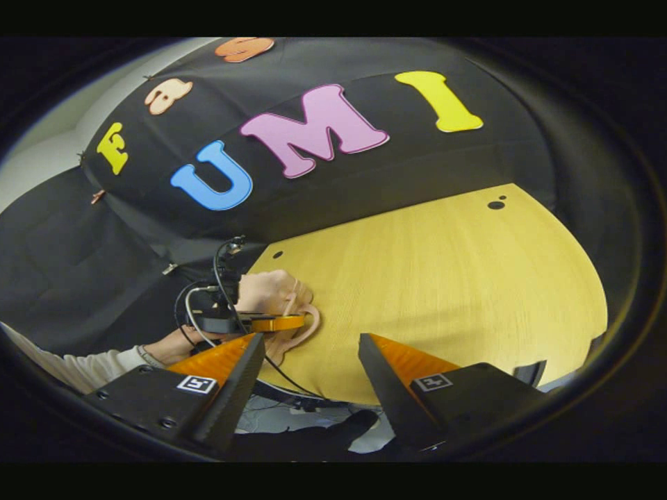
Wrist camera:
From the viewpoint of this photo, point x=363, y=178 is 64.7 cm away.
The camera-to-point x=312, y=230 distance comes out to 85.4 cm.
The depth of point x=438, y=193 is 65.1 cm.
